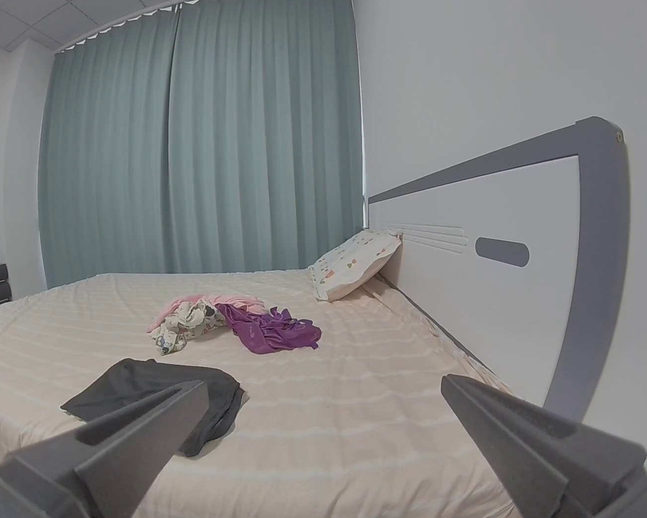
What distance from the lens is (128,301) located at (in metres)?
1.007

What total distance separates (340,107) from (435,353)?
1874mm

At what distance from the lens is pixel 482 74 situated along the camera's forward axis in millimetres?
409

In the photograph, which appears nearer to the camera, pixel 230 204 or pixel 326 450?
pixel 326 450

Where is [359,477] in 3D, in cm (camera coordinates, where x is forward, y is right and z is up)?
(27.8, 5.0, -29.0)

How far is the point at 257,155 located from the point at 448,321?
5.760 ft

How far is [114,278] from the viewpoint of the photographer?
1.453 m

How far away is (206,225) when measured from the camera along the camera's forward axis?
190.8 cm

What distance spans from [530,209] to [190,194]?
2.102 meters

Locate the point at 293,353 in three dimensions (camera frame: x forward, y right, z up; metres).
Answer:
(0.622, -0.076, -0.239)

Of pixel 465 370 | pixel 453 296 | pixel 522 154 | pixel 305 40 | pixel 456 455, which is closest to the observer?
pixel 456 455

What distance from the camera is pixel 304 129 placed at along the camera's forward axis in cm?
183.5

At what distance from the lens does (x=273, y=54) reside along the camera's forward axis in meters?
1.716

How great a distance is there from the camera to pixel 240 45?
1680mm

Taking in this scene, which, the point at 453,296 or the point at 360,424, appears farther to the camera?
the point at 453,296

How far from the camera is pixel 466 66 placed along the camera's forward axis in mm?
454

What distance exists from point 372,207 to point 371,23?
46.82 inches

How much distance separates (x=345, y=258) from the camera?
1129mm

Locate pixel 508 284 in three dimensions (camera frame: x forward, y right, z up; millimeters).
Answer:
(401, 332, -46)

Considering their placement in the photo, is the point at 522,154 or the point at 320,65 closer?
the point at 522,154

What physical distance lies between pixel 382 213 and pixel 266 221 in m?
0.976

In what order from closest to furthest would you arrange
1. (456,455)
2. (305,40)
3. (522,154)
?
(456,455), (522,154), (305,40)

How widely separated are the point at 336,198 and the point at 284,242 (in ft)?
1.716
